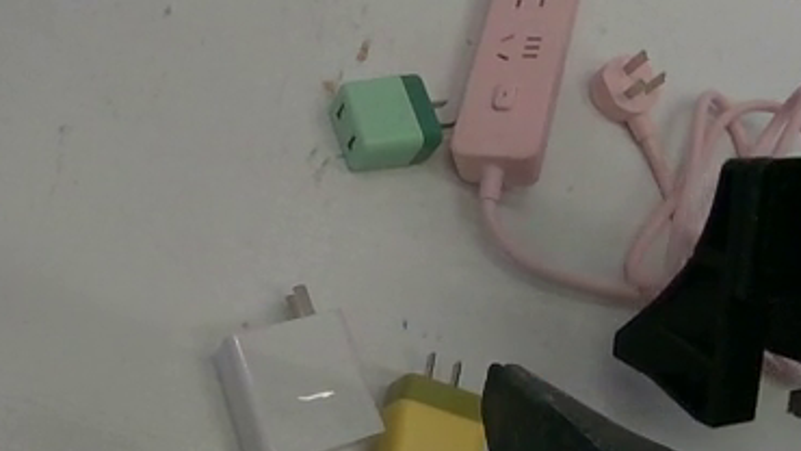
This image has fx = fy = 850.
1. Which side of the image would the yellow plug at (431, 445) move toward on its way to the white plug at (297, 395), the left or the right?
left
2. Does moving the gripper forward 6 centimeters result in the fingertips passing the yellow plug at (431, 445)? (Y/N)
N
